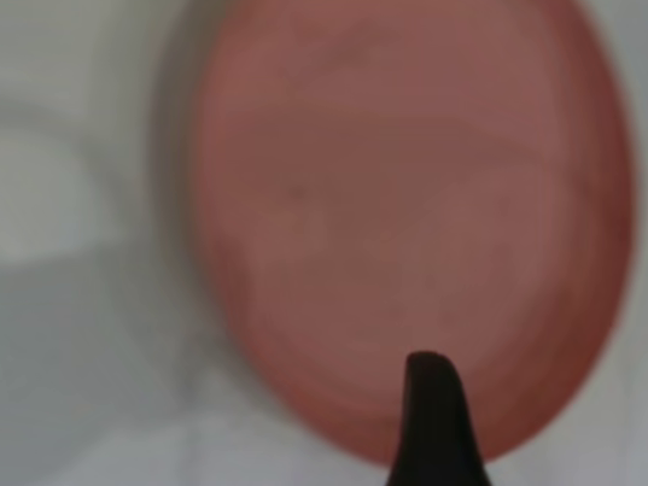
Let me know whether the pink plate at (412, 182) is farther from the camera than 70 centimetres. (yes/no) no
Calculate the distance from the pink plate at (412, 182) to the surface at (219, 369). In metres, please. approximately 0.099 metres
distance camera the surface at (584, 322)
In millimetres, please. approximately 304 millimetres
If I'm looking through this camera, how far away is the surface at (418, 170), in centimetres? approximately 27.6 centimetres
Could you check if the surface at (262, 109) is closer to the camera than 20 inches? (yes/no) yes
